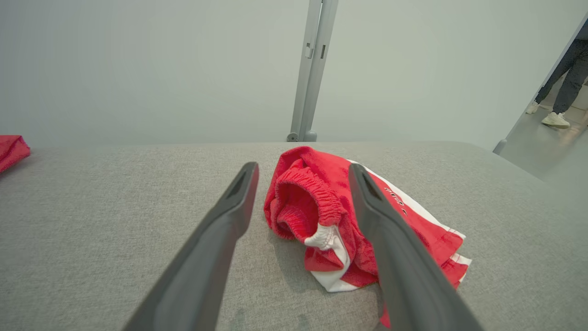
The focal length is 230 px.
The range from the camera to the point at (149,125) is 0.590m.
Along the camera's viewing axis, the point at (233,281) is 0.181m out.
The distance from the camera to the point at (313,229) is 0.167m.
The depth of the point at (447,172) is 0.390m.
